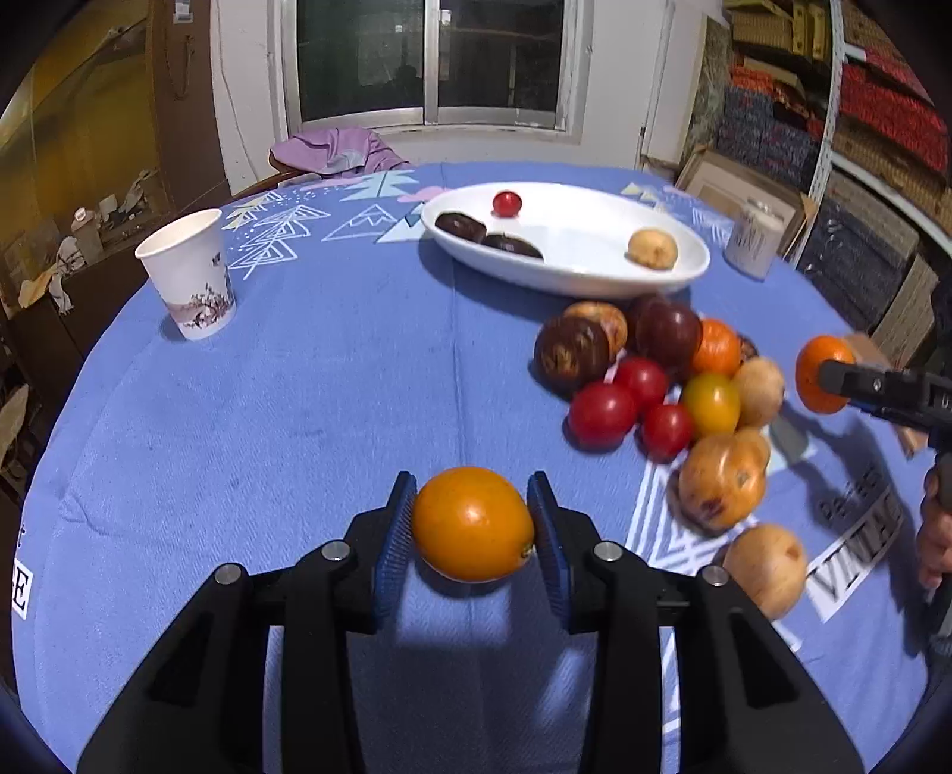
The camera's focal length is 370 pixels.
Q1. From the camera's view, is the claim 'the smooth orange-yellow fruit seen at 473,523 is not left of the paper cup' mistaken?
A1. No

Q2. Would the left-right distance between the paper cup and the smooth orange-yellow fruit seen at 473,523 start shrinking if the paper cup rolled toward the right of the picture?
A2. Yes

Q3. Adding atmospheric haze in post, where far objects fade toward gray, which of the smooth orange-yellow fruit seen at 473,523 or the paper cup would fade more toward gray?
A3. The paper cup

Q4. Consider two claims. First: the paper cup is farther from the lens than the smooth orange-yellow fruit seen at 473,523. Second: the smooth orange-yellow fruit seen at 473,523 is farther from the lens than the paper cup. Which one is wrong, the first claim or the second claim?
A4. The second claim

